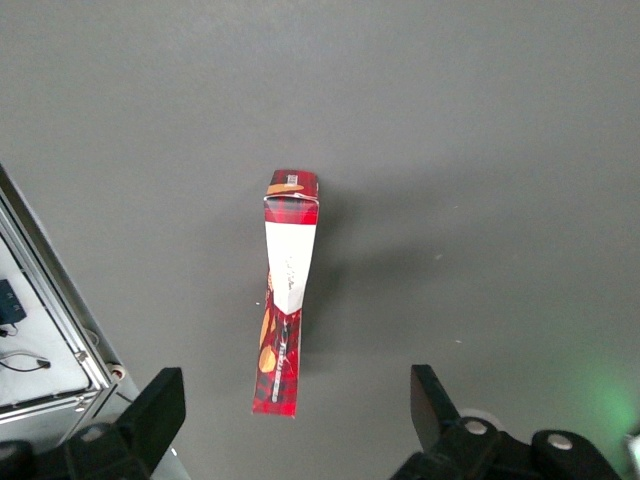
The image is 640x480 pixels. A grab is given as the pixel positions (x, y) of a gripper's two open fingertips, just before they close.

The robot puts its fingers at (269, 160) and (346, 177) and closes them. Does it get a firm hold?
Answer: No

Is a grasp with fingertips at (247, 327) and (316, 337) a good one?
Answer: Yes

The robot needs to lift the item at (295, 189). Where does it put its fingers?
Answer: [[255, 293], [315, 298]]

